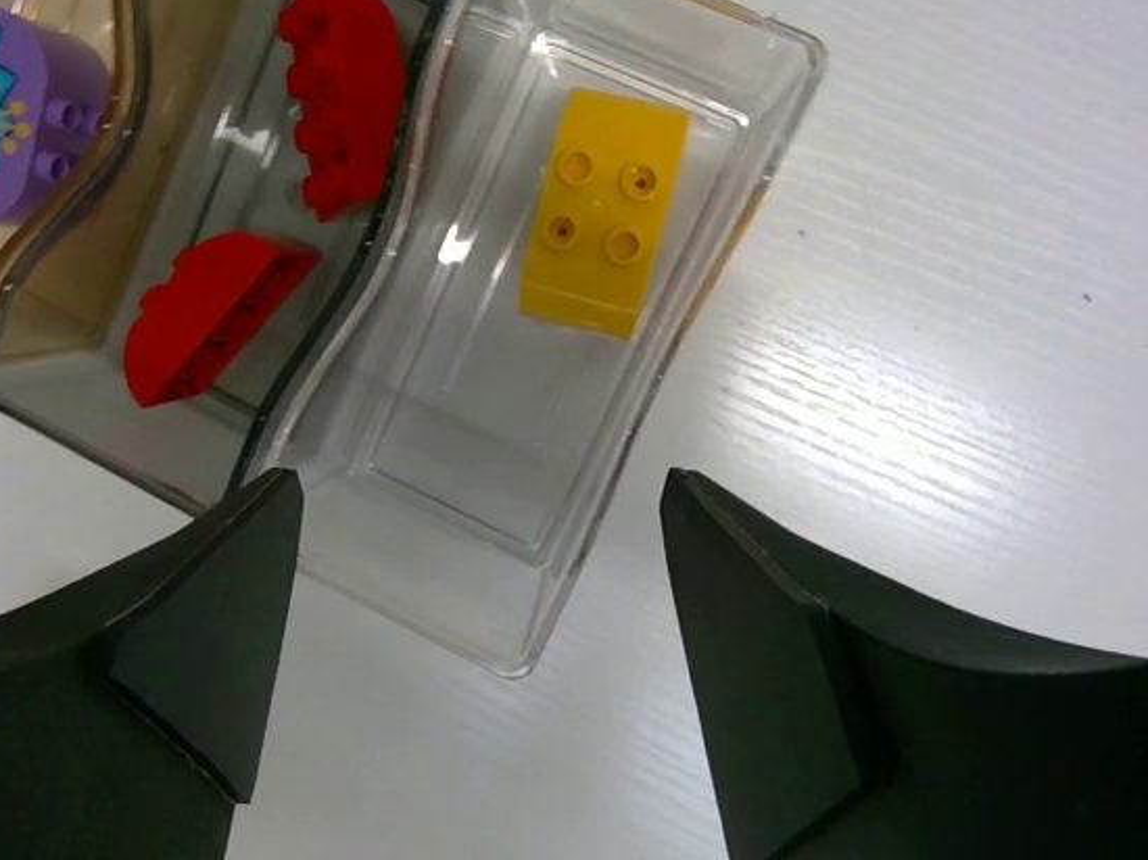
Compute the depth of the yellow lego in camera coordinates. (Unit: millimeters) No need to be exact. Spell it out.
Two hundred five millimetres
With the gripper opened to 70 millimetres, will the yellow lego fit between the fingers? True or false?
True
What's the span of the yellow lego along its longest direction (millimeters)? No need to be exact. Spell it out.
Fifty-nine millimetres
